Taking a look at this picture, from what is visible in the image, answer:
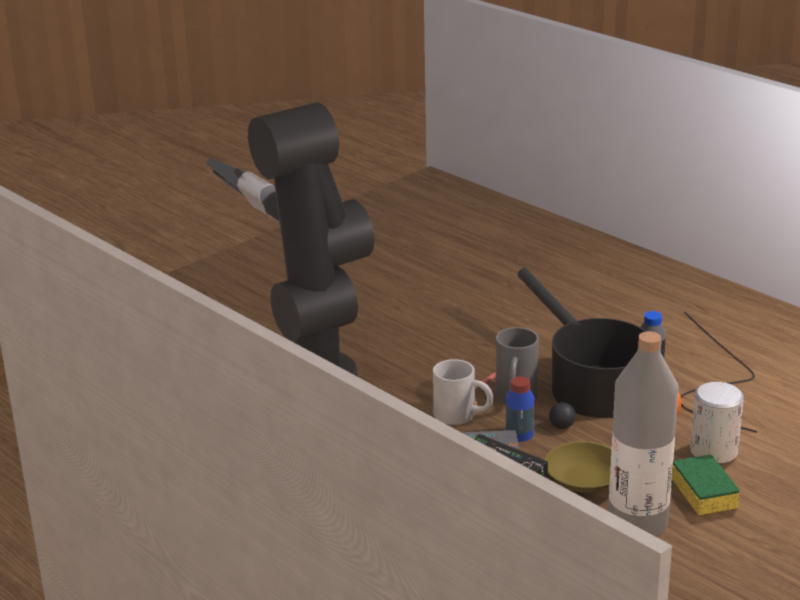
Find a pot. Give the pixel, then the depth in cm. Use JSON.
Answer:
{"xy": [586, 350], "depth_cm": 255.4}

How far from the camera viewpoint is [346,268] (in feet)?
9.598

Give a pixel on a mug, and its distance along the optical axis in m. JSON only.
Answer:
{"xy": [456, 392], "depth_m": 2.393}

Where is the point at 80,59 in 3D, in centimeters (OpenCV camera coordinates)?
(-117.1, -88.2, 543.3)

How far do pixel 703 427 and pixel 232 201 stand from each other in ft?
9.117

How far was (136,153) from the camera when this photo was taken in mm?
5194

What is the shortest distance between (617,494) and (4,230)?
3.746ft

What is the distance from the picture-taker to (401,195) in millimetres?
3227

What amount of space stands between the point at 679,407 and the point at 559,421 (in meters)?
0.196

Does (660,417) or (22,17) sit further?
(22,17)

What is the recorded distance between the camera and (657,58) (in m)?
2.784

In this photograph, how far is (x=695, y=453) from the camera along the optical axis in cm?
231.5

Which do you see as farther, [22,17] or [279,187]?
[22,17]

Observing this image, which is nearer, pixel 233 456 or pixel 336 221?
pixel 233 456

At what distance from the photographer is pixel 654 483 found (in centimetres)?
210.3

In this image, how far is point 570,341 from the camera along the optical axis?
8.304 ft

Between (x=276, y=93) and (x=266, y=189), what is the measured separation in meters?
3.138

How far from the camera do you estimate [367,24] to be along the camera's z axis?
5529 mm

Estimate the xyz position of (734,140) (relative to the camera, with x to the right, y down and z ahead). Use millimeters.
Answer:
(614, -293, 2720)
